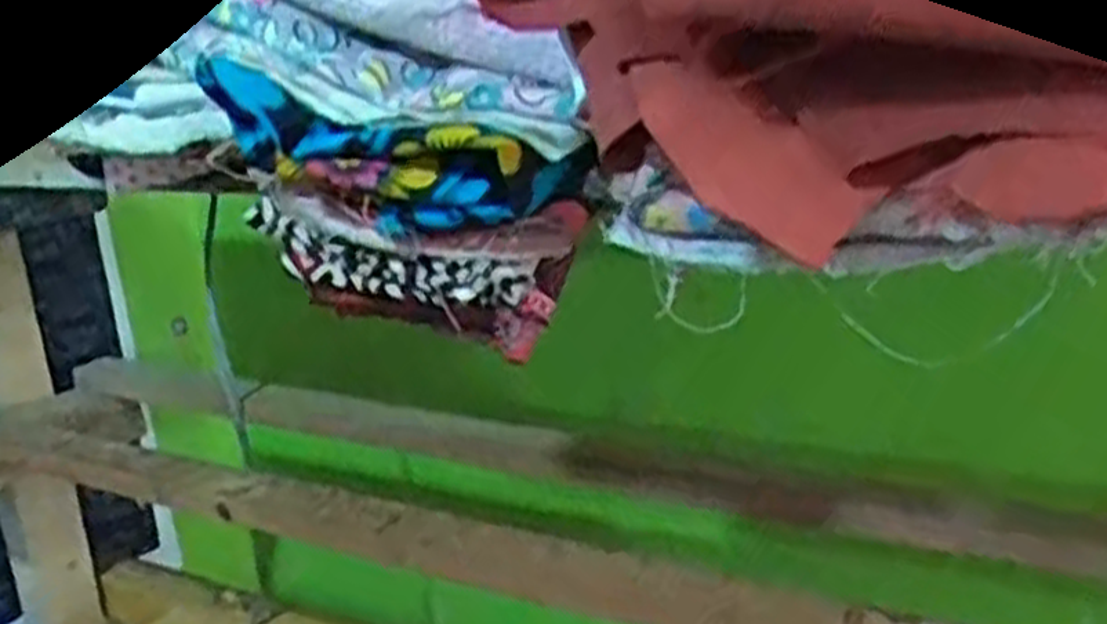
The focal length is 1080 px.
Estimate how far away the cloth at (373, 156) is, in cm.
46.4
